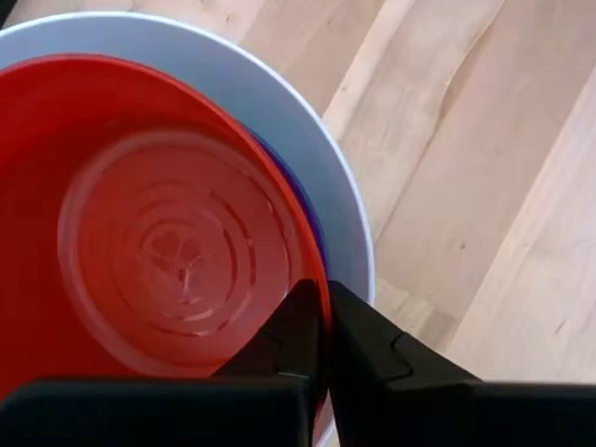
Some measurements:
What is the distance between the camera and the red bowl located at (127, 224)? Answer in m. 0.134 m
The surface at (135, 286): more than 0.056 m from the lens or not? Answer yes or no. yes
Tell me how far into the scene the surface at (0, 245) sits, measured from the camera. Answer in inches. 4.8 in
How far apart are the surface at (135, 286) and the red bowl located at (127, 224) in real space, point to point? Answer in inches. 0.9 in
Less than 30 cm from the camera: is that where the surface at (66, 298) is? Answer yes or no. yes
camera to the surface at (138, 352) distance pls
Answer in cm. 13.9 cm
